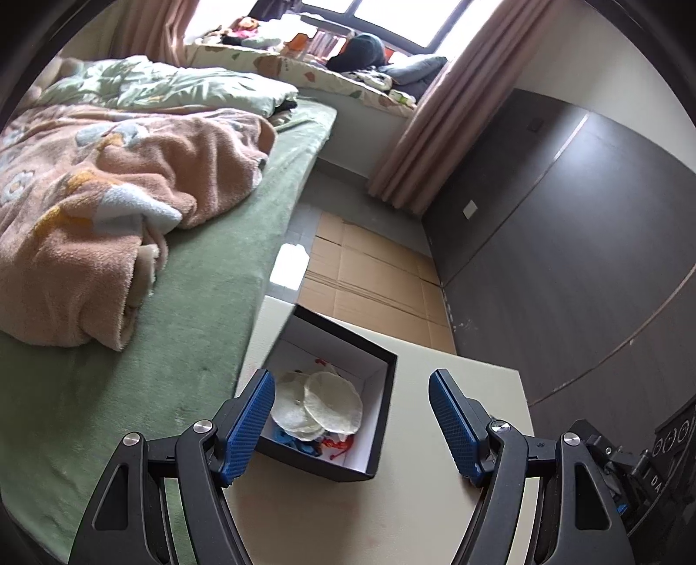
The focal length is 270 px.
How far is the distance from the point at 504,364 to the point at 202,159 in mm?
977

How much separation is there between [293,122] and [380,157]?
3.010 ft

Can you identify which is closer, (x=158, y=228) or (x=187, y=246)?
(x=158, y=228)

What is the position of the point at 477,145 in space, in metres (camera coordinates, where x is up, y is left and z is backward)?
(0.944, -0.772, -1.283)

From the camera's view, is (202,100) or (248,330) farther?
(202,100)

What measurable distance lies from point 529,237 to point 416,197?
2.863ft

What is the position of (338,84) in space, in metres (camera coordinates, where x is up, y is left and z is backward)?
(1.214, 0.064, -1.125)

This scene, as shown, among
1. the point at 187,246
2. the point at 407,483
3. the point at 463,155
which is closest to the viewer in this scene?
the point at 407,483

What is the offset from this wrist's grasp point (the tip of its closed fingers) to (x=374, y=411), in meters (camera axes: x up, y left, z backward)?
(-0.055, -0.021, -0.077)

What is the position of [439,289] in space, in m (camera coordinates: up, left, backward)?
(0.064, -0.446, -1.292)

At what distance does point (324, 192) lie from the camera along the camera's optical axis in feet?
4.640

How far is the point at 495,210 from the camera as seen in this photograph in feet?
3.445

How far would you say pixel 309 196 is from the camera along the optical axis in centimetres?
131.4

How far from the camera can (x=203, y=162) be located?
0.288m

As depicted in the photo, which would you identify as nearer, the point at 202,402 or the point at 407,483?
the point at 202,402

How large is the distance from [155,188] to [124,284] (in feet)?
0.434

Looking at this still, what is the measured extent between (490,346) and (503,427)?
3.090ft

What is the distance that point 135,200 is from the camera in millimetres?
176

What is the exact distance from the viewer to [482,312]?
980mm

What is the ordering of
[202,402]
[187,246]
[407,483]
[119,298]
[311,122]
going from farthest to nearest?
[311,122] → [187,246] → [407,483] → [202,402] → [119,298]

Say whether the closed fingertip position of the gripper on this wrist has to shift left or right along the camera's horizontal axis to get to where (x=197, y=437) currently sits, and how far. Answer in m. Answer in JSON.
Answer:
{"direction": "left", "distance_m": 0.048}

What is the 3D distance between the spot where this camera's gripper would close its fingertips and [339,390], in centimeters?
9.6

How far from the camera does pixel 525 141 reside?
904 mm

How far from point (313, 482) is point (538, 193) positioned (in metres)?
1.157

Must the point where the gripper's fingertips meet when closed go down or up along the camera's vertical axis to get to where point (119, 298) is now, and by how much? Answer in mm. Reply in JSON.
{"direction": "up", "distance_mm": 38}

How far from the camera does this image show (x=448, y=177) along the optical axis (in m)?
1.465

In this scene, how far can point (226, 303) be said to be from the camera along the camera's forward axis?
0.836 ft
